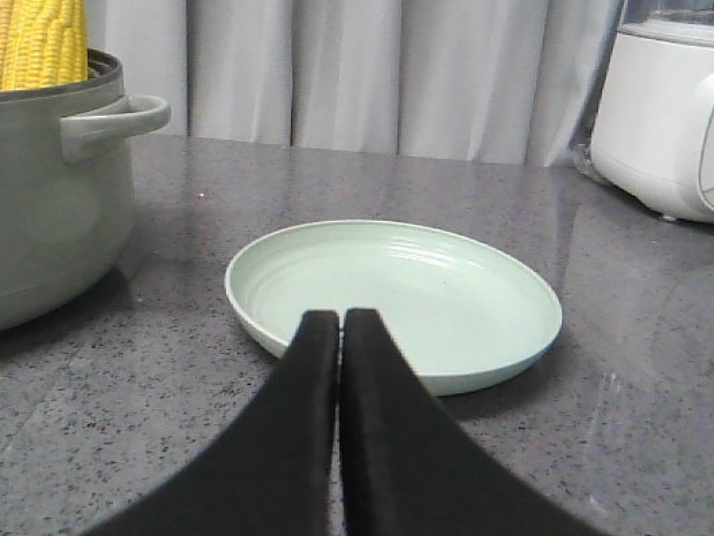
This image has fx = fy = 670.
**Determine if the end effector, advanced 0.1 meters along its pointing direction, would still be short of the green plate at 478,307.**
yes

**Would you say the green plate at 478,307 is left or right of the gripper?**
right

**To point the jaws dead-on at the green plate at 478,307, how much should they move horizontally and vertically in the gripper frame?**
right by 0.089 meters, down by 0.151 meters

